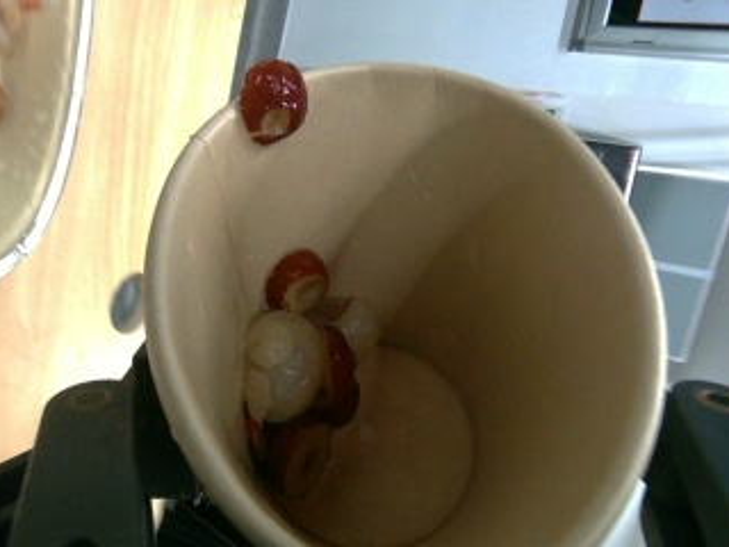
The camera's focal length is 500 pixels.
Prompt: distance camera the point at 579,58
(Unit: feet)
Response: About 4.3 ft

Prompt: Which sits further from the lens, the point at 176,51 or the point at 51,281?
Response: The point at 176,51

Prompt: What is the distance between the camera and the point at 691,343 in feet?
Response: About 6.1 ft

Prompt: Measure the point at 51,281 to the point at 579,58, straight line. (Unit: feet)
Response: About 4.5 ft

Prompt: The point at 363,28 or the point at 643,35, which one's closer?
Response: The point at 643,35

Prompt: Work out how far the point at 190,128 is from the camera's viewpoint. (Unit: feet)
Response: About 1.3 ft

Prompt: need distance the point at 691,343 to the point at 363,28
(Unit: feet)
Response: About 5.2 ft

